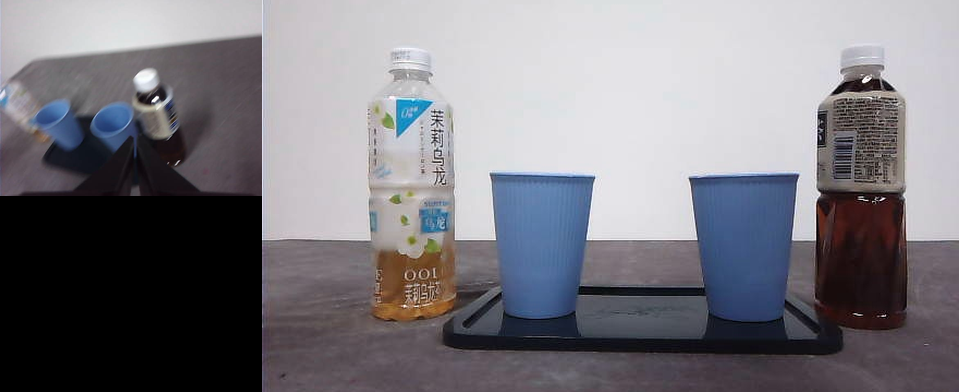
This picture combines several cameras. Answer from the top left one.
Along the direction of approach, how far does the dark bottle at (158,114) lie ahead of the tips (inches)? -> 5.1 inches
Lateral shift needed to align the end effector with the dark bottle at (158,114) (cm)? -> right: 3.4 centimeters
